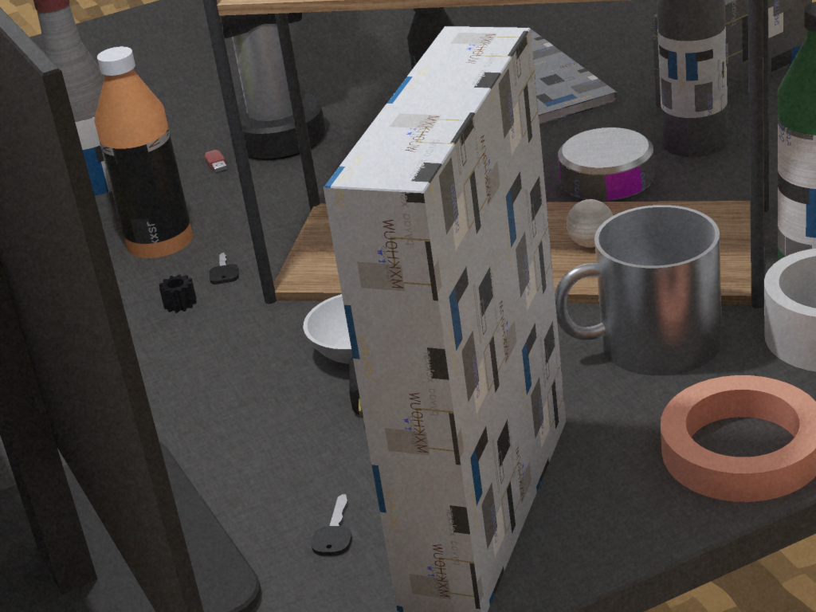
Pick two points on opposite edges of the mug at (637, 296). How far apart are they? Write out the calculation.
Actual size ≈ 12.6 cm
Edges: (636, 208), (639, 372)
Apparent size = sqrt((639 - 636)^2 + (372 - 208)^2) = 164 px
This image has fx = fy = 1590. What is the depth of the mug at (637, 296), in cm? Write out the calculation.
Depth = focal length * actual size / apparent size = 1590 * 12.6 / 164 = 122.2 cm
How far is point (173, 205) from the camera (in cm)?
140.9
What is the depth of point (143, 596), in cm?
102.8
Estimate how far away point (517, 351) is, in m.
1.009
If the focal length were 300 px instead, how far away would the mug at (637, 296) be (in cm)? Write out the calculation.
Depth = focal length * actual size / apparent size = 300 * 12.6 / 164 = 23.0 cm
